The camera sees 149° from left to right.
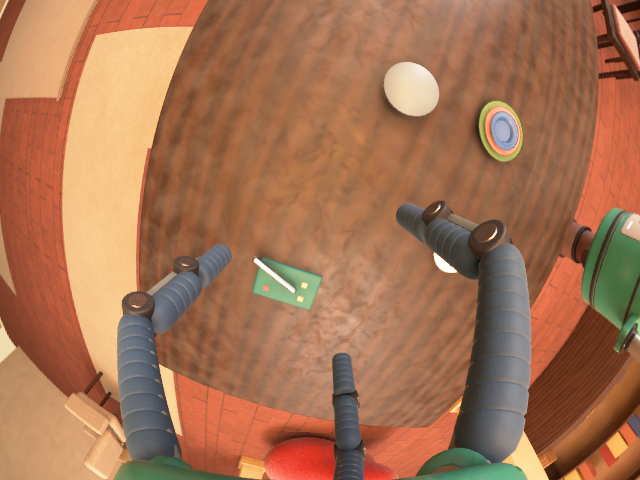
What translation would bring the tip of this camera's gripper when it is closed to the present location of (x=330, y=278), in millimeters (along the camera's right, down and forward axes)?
(18, 42, 289)

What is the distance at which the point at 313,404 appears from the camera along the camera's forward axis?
1.914ft

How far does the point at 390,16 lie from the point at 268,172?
0.369 meters

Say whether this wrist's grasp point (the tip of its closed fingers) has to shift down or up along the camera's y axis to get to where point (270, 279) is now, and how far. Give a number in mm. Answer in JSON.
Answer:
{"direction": "down", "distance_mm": 43}

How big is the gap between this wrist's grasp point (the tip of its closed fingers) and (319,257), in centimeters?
27.6

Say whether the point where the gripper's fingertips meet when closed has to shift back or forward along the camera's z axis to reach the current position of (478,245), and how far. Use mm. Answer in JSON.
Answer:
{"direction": "back", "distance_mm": 98}

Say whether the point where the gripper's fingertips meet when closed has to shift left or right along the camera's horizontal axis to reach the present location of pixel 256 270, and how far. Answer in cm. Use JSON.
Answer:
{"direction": "left", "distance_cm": 12.2}

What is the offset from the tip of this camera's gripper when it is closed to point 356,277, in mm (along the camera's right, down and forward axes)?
(66, 40, 287)

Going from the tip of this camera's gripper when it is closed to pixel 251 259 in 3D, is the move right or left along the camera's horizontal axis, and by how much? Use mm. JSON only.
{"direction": "left", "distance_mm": 130}

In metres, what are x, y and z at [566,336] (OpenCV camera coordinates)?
(2.610, 1.022, 1.499)

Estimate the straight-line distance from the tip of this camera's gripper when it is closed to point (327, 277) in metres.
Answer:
0.291

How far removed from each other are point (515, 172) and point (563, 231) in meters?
0.258

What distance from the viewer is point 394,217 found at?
414mm

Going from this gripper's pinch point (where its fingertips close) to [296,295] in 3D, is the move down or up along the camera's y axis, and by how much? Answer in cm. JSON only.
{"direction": "down", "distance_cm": 7.5}

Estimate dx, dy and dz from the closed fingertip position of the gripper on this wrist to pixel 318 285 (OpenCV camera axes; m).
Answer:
(-0.005, 0.054, 0.283)

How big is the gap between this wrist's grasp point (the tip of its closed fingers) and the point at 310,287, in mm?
291

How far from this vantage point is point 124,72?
0.891m

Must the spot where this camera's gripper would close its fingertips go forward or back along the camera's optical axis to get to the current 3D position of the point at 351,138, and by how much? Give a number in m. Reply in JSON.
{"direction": "forward", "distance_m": 0.210}

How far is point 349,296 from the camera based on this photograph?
1.525 feet

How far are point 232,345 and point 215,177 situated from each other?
0.379 m
